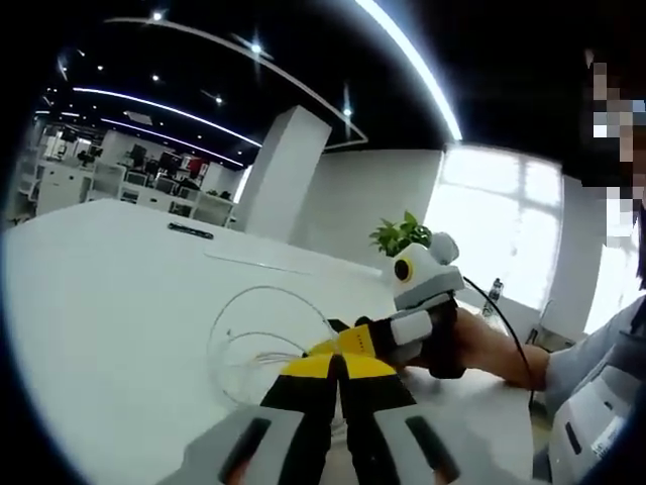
- How far apart, point to point, are the spot at pixel (283, 192) and the spot at pixel (240, 363), in meters?
- Roughly 2.74 m
- Between the spot at pixel (419, 230) and the spot at pixel (357, 143), how much farther out is the latter, in meters?
- Roughly 2.21 m
- the spot at pixel (164, 188) or the spot at pixel (450, 212) nearer to camera
- The spot at pixel (450, 212)
- What's the camera's distance to the spot at pixel (283, 192), in meters?
- Roughly 2.66 m
